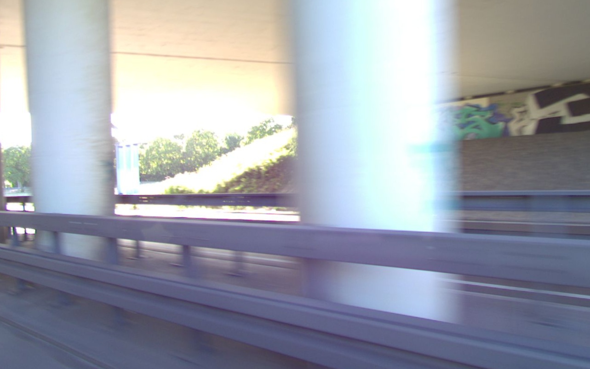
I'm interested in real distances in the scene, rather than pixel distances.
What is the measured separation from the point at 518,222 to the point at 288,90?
2.01 meters

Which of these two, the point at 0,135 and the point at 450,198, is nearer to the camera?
the point at 0,135

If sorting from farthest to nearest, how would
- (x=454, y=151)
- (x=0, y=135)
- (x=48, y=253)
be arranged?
(x=454, y=151), (x=0, y=135), (x=48, y=253)

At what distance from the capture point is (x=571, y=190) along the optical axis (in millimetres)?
4237

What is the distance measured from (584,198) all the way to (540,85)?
930 inches

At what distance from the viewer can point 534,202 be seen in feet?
64.2

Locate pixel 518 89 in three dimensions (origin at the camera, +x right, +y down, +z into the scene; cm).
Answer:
(1219, -505, 2576)

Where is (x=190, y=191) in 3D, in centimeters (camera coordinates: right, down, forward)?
(-172, 11, 743)

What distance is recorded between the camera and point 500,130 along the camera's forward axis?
83.6 feet

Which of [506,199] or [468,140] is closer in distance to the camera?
[506,199]

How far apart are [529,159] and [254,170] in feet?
57.1

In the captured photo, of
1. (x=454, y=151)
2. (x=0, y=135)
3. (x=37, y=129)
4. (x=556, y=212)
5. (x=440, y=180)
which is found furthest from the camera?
(x=454, y=151)

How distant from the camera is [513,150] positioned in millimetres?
23125

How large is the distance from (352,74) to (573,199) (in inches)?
98.5

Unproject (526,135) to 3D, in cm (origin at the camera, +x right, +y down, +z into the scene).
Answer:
(1168, -241, 2384)

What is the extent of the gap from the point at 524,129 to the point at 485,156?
9.76 ft

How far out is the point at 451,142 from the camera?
26.0 meters

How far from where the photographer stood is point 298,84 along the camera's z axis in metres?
3.50

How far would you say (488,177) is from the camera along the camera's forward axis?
72.7 ft

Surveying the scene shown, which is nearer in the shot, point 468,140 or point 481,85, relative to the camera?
point 481,85

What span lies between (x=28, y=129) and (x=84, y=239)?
180 centimetres

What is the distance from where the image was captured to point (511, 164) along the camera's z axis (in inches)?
875

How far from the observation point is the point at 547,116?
79.0 ft
